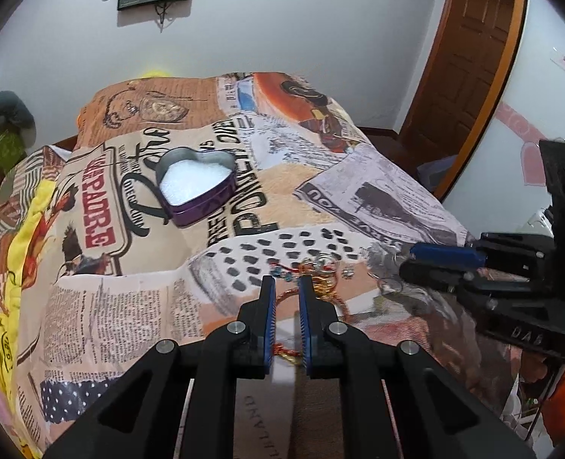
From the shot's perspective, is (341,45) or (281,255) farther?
(341,45)

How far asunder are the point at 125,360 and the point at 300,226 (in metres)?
0.202

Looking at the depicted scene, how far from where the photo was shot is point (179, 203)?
238 mm

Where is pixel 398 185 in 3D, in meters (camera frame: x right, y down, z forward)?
(0.200, -0.075, 0.361)

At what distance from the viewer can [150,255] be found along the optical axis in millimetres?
212

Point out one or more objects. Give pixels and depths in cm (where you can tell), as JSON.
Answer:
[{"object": "purple heart-shaped tin", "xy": [197, 208], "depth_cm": 24.0}, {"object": "red cord bracelet", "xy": [341, 306]}, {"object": "wooden door", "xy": [470, 75]}]

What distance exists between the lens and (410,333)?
132 millimetres

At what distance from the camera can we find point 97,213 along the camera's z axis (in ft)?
0.720

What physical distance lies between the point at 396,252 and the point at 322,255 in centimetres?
8.3

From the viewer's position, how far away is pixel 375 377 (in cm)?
5.4

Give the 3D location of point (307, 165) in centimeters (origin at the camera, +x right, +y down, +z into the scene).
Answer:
(3.5, -9.0, 31.6)

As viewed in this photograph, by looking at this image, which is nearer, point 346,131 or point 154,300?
point 154,300

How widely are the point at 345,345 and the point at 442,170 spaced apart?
1685 millimetres

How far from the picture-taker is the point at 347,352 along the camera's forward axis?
0.066 m

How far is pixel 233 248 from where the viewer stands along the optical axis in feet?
0.648

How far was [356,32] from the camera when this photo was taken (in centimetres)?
112.7

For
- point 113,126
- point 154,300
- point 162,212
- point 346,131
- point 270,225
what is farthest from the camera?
point 346,131

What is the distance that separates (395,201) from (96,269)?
0.400 metres
